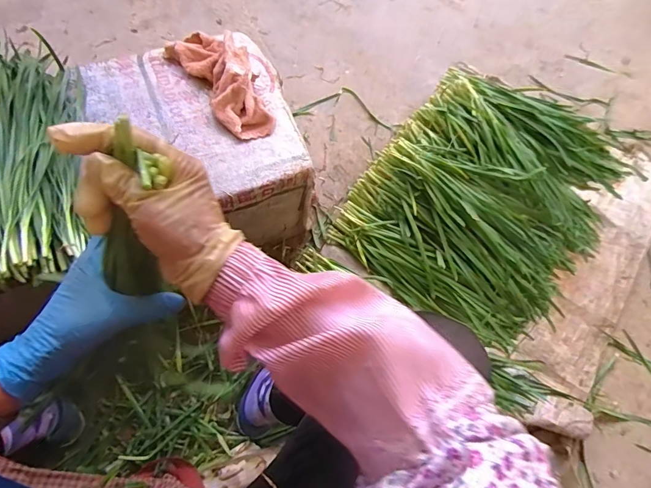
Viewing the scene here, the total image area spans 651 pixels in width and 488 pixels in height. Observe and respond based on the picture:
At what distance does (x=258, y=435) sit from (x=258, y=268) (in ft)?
1.699

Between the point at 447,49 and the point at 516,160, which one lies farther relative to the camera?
the point at 447,49

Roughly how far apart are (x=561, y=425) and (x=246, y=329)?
73.6 centimetres

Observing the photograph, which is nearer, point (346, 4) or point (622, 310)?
point (622, 310)

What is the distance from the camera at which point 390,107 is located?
105.2 centimetres

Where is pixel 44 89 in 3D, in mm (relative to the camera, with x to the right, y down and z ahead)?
(-435, -238, 580)

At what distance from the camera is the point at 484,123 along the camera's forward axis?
0.923m

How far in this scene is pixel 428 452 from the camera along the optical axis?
0.816 feet

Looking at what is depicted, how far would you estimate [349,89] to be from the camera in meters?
1.057

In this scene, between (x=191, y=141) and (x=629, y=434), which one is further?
(x=629, y=434)

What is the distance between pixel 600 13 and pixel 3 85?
1605 millimetres

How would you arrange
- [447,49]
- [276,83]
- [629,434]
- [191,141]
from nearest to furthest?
[191,141] < [276,83] < [629,434] < [447,49]

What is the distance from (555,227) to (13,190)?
3.265 ft

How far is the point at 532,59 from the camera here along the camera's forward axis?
1.203m

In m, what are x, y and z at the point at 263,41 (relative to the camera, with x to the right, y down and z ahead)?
(-0.173, -0.558, 1.095)

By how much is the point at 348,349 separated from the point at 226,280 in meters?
0.091

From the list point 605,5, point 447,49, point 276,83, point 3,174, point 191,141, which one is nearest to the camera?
point 3,174

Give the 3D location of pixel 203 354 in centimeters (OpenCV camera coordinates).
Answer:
(-22.3, 20.1, 70.9)

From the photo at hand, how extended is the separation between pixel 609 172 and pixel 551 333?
455 mm

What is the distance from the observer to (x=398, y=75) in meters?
1.097

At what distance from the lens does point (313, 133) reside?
98.6 centimetres

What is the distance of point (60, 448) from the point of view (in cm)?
61.8

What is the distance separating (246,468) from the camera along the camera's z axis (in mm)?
537
